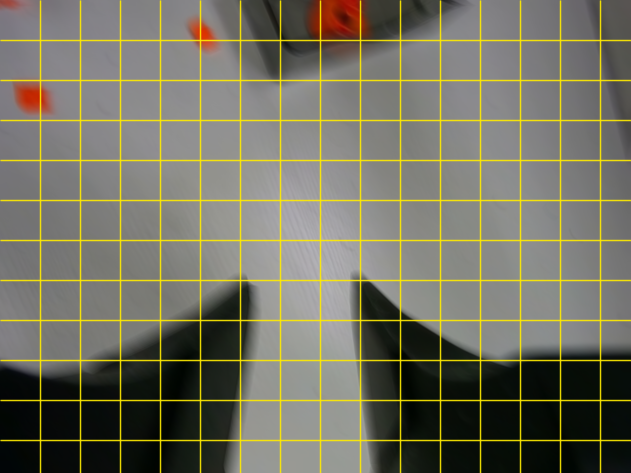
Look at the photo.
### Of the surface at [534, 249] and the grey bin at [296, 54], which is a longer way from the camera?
the surface at [534, 249]

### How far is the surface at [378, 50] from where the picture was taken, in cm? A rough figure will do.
Roughly 32 cm from the viewpoint.

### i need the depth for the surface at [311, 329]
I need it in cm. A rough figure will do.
Around 31 cm.

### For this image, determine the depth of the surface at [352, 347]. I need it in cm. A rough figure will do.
That's 32 cm.

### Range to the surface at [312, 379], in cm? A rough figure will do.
About 32 cm.

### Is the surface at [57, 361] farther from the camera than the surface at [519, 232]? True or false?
false

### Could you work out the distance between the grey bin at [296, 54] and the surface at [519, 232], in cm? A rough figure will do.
About 26 cm apart.

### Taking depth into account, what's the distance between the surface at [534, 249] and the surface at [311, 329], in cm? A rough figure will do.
About 23 cm apart.

